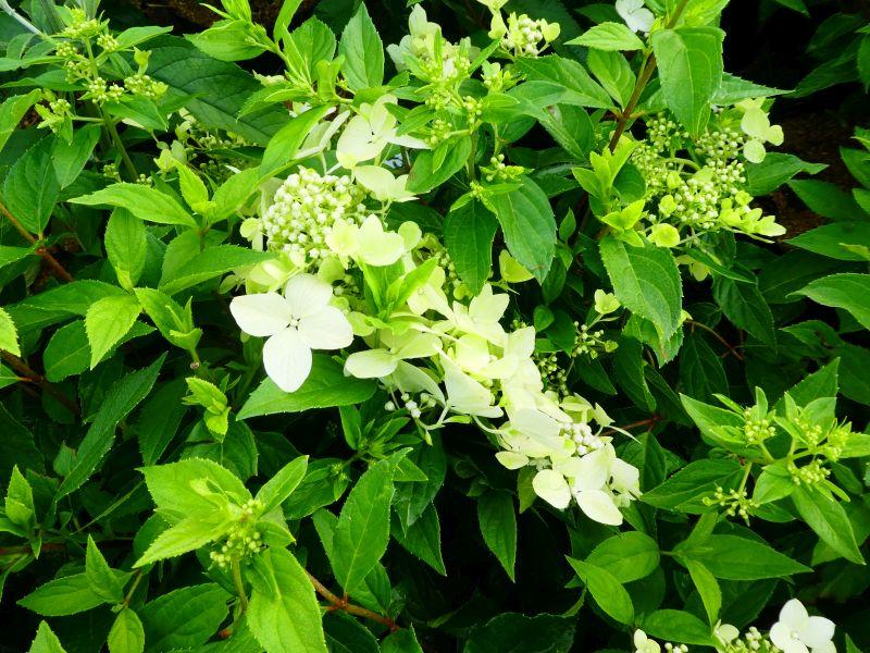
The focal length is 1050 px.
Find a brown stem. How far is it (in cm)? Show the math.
Location: (350, 606)
Opposite edges: (306, 573), (400, 629)
Apparent size = sqrt((400 - 306)^2 + (629 - 573)^2) = 109 px
Physical size ≈ 4.2 cm
Distance from the camera = focal length * physical size / apparent size = 1050 * 4.2 / 109 = 40.5 cm
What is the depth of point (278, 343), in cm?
38.5
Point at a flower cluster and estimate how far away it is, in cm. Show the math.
Location: (420, 325)
Opposite edges: (266, 195), (632, 499)
Apparent size = sqrt((632 - 266)^2 + (499 - 195)^2) = 476 px
Physical size ≈ 18.2 cm
Distance from the camera = focal length * physical size / apparent size = 1050 * 18.2 / 476 = 40.1 cm
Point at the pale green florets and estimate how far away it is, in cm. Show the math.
Location: (698, 180)
Opposite edges: (644, 139), (778, 234)
Apparent size = sqrt((778 - 644)^2 + (234 - 139)^2) = 164 px
Physical size ≈ 7.4 cm
Distance from the camera = focal length * physical size / apparent size = 1050 * 7.4 / 164 = 47.4 cm
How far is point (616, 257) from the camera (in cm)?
43.2
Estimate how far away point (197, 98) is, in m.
0.508
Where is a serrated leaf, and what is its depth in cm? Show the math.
Location: (109, 323)
Opposite edges: (90, 368), (128, 295)
Apparent size = sqrt((128 - 90)^2 + (368 - 295)^2) = 82 px
Physical size ≈ 3.1 cm
Distance from the camera = focal length * physical size / apparent size = 1050 * 3.1 / 82 = 39.7 cm
